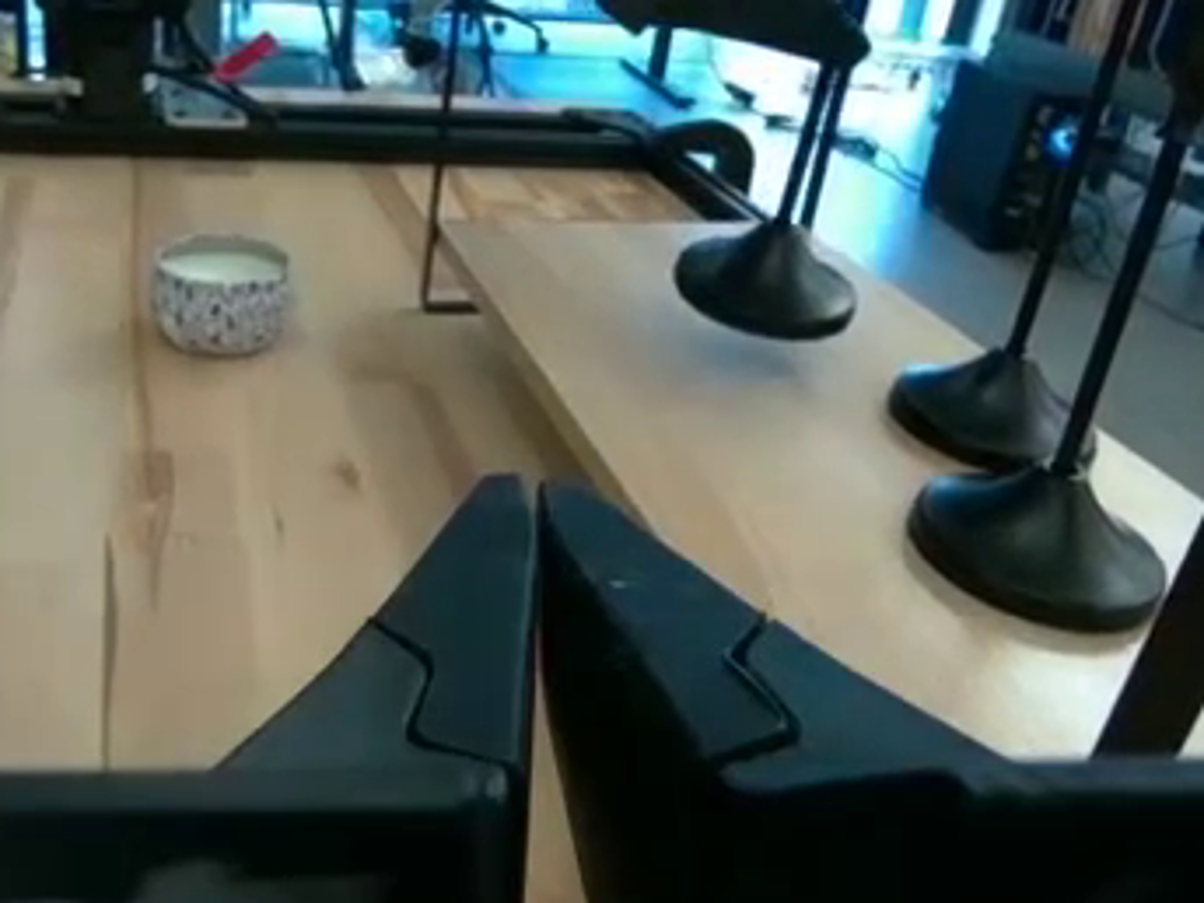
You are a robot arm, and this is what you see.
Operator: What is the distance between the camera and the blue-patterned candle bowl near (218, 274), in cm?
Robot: approx. 50 cm
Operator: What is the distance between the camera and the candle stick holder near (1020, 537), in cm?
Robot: approx. 32 cm
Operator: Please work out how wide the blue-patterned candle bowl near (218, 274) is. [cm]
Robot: approx. 6 cm
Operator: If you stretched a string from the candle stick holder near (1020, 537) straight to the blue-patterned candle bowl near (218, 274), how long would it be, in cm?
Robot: approx. 33 cm
